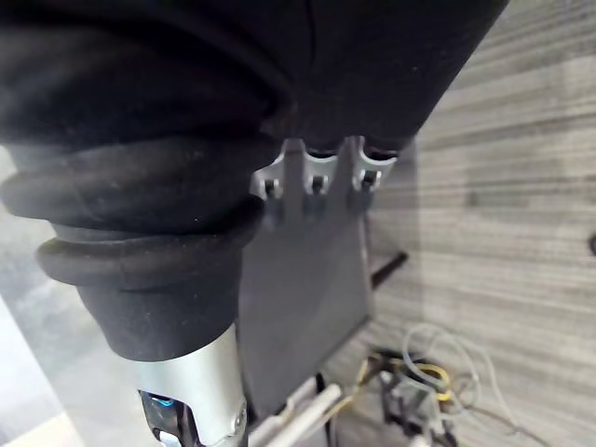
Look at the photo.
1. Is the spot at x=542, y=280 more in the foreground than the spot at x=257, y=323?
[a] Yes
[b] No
[b]
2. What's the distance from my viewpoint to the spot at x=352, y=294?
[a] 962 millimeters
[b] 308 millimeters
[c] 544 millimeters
[c]
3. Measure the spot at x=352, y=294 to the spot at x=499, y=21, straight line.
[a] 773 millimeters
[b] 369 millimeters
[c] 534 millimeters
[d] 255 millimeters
[c]
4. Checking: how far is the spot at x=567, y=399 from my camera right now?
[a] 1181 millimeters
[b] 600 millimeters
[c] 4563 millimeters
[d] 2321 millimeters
[b]
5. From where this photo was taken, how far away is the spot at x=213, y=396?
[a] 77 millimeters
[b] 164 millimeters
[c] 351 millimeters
[a]
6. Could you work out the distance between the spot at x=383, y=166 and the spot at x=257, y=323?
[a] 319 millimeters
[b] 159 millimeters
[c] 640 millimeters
[a]
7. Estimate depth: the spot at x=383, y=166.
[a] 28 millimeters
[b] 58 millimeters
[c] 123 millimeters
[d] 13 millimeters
[c]
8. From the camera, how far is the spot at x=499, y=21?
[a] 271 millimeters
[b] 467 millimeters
[b]
